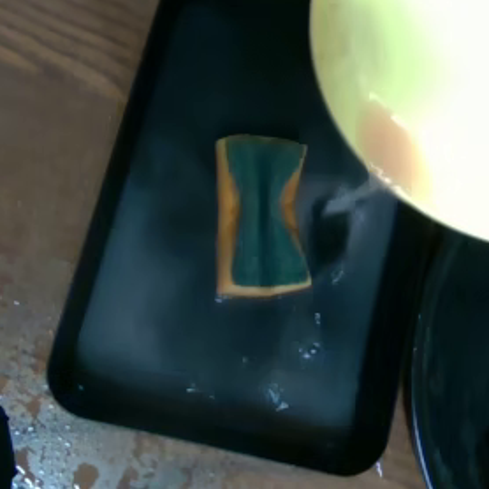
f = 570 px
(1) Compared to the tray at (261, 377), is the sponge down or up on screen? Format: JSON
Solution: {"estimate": "up"}
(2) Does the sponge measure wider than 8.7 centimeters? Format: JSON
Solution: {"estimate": false}
